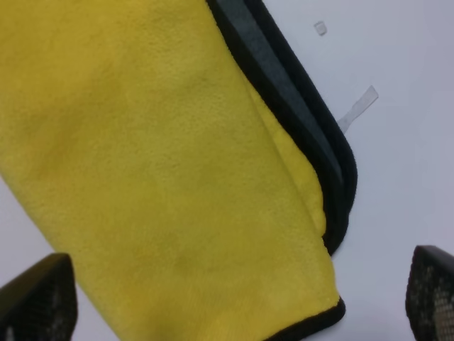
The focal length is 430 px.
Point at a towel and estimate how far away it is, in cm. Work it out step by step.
Location: (140, 158)
Opposite edges: (39, 227), (260, 115)
Span in pixels = √((260 − 39)² + (227 − 115)²) = 248 px
Physical span ≈ 11.5 cm
Distance from the camera = focal length × physical span / span in pixels = 430 × 11.5 / 248 = 19.9 cm
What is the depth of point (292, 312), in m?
0.212
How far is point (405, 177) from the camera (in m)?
0.257
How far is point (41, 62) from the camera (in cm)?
19.8
